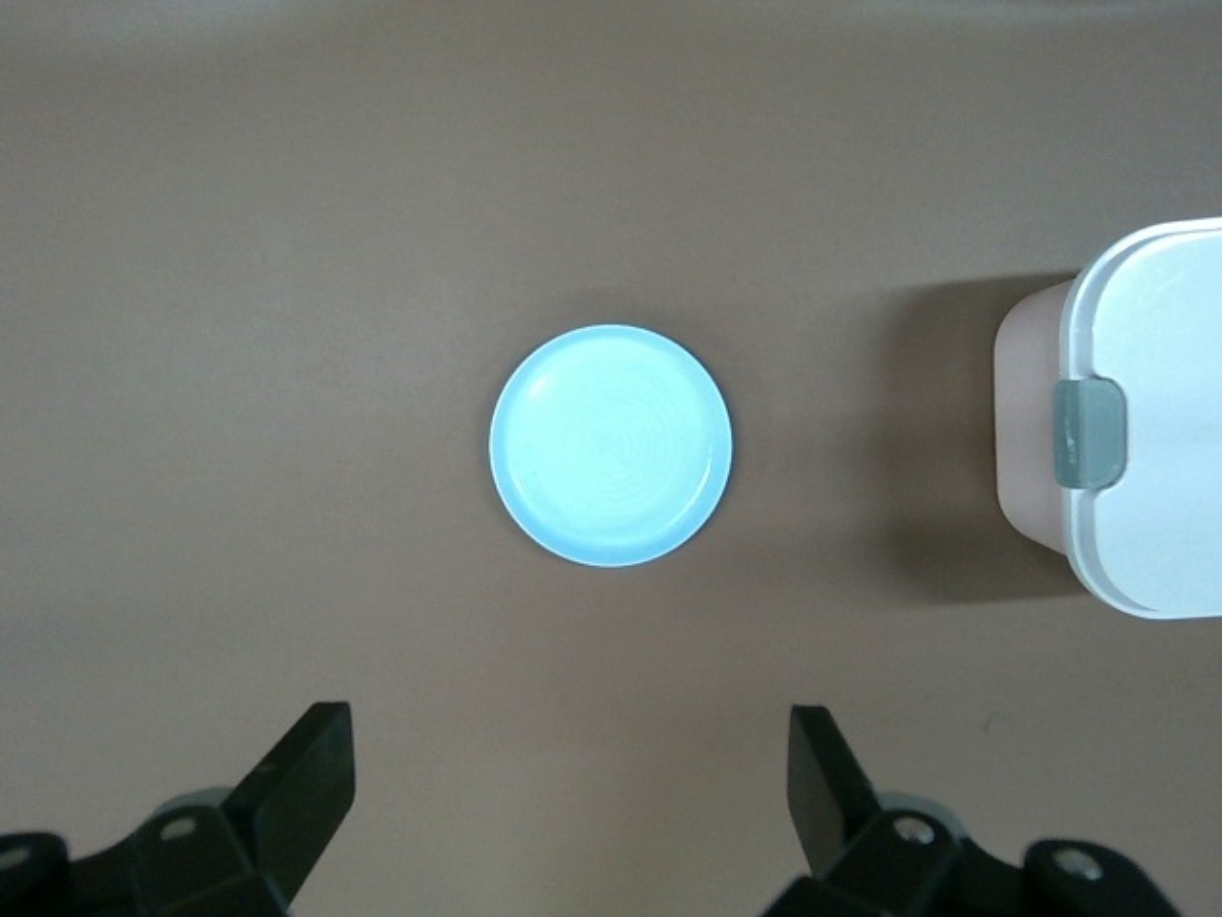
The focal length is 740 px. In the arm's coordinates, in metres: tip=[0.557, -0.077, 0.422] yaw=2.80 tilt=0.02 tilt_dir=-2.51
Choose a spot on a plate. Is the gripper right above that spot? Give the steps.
Plate: at (608, 444)
Where the gripper would land: (598, 508)
Gap right in the image ≈ 0.008 m
Gap up in the image ≈ 0.051 m
Image right, in the arm's axes = (cos(yaw), sin(yaw)) = (cos(2.80), sin(2.80)) = (-0.942, 0.335)
Image up, in the arm's axes = (-sin(yaw), cos(yaw)) = (-0.335, -0.942)
Move = gap right · image right + gap up · image up = 0.008 · (-0.942, 0.335) + 0.051 · (-0.335, -0.942) = (-0.025, -0.045) m
Goal = tip + move = (0.557, -0.077) + (-0.025, -0.045) = (0.532, -0.122) m
Distance to move = √((-0.025)² + (-0.045)²) = 0.051 m
Lined up (within 0.02 m)? 0.051 ≥ 0.02, so no
